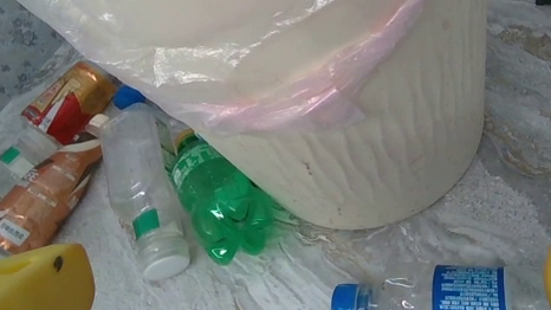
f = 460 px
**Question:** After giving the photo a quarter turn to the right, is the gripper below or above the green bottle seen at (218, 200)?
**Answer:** below

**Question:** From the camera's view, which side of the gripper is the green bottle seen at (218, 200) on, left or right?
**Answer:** left

